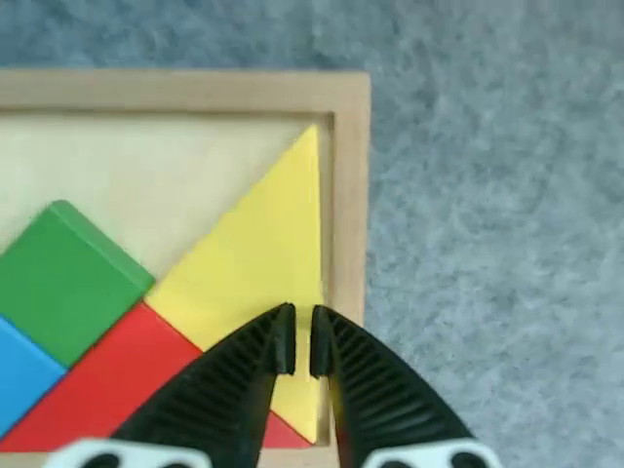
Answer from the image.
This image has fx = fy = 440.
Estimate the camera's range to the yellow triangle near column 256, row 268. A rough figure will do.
Around 130 mm.
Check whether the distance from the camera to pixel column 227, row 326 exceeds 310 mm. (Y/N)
N.
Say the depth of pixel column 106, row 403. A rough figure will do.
Around 132 mm.
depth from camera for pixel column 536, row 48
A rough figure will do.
Around 124 mm.
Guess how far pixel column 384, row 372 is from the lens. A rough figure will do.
Around 97 mm.
